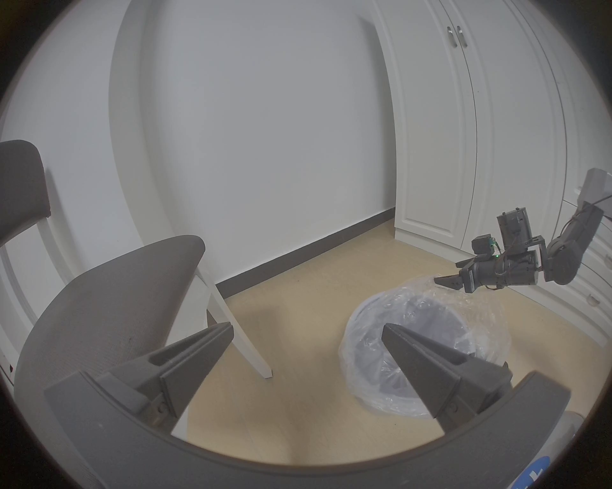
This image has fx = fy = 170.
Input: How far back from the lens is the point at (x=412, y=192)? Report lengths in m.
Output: Approximately 0.748 metres.
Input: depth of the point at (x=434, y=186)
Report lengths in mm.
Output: Its depth is about 633 millimetres.
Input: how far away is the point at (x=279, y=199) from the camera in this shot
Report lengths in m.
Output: Its depth is about 0.712 metres.
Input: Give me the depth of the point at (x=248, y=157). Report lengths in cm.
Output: That's 58.1 centimetres.
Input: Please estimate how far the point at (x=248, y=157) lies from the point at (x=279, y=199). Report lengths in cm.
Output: That's roughly 22.0 centimetres.
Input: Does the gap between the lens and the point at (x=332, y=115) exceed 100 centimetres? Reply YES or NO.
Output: NO
